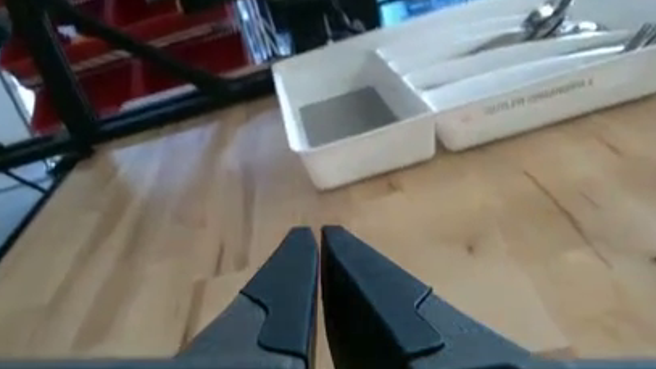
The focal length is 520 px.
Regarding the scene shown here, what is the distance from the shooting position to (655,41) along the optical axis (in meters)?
0.472

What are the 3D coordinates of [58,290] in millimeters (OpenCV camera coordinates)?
(-230, 91, 426)

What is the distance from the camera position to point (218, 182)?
531 mm

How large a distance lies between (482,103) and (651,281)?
7.39 inches

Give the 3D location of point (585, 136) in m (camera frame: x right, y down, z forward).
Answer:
(0.205, -0.039, 0.439)

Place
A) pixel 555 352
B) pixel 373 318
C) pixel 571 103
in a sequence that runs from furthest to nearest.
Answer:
pixel 571 103 → pixel 555 352 → pixel 373 318

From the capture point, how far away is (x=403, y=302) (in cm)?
7.3

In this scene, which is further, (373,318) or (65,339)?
(65,339)

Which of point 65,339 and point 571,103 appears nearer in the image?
point 65,339

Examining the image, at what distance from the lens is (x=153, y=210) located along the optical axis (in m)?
0.513

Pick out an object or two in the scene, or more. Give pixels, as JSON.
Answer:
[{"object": "tray", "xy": [403, 111]}]

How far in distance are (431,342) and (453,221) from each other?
330mm

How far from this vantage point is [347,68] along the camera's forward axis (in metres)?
0.649

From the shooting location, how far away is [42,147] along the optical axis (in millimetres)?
757

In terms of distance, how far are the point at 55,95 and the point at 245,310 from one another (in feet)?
2.466

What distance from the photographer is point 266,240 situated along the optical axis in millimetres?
420

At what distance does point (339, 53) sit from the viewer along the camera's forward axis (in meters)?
0.646

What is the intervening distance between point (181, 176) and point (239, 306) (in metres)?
0.520
